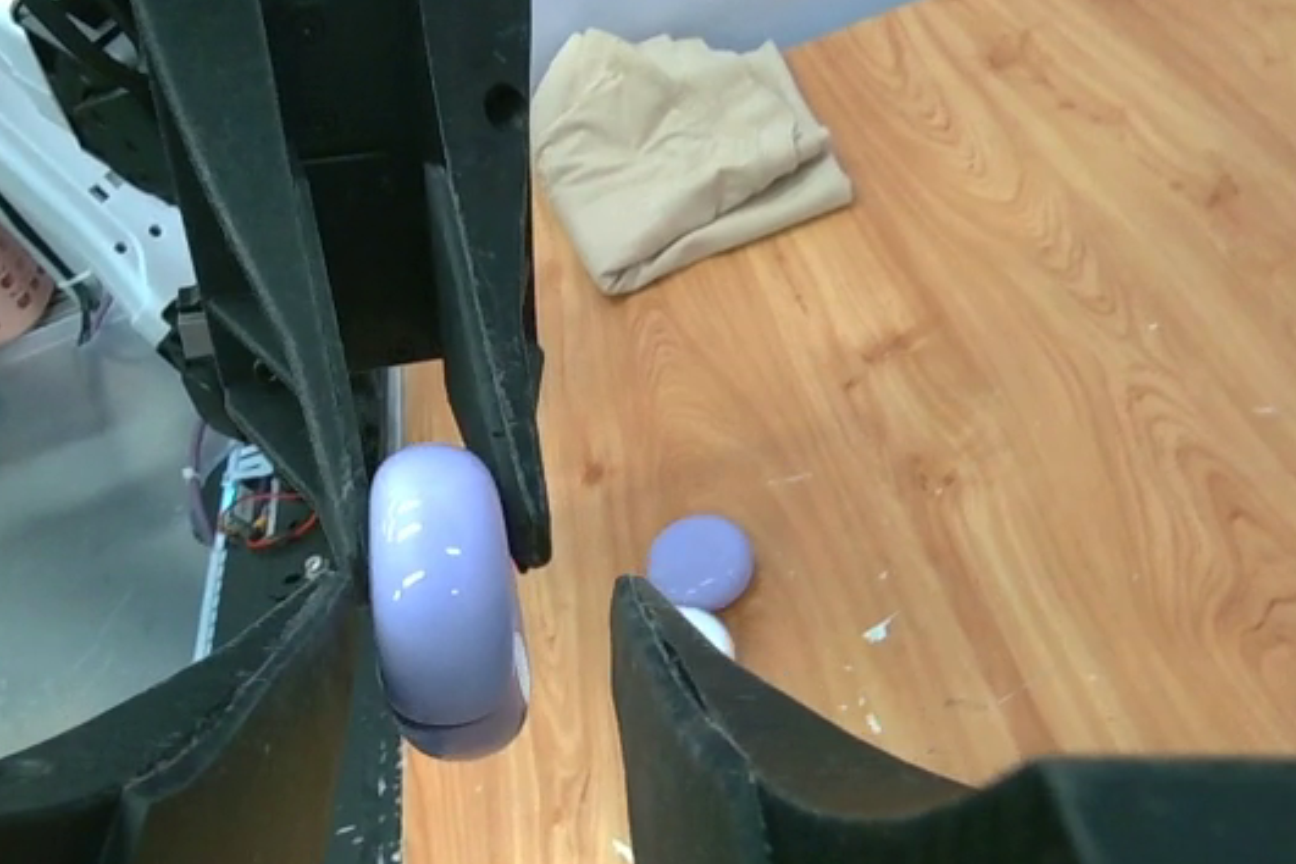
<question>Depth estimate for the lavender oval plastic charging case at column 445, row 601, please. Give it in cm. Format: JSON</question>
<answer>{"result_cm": 13.3}</answer>
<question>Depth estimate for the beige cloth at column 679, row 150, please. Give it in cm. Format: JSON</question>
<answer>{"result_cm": 63.1}</answer>
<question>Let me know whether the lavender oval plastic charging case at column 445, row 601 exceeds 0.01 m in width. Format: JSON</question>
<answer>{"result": true}</answer>
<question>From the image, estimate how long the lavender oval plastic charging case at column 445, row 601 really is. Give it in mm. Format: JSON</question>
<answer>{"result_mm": 47}</answer>
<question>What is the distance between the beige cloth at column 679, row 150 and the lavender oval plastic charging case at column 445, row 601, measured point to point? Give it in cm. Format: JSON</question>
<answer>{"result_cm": 56.2}</answer>
